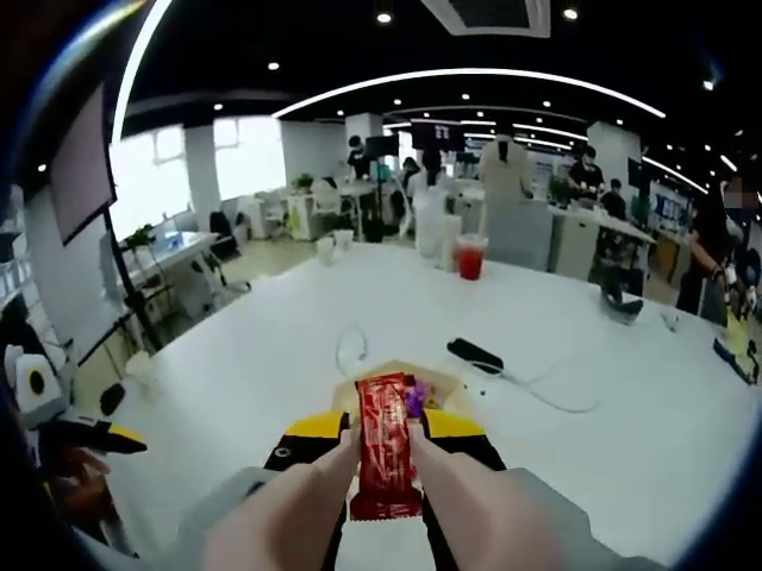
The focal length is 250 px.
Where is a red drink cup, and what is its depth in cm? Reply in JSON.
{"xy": [472, 246], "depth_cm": 68.5}
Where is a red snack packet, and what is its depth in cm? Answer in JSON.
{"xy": [387, 496], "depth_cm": 9.2}
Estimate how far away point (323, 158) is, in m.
5.611
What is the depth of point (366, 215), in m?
3.896
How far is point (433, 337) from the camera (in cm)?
51.3
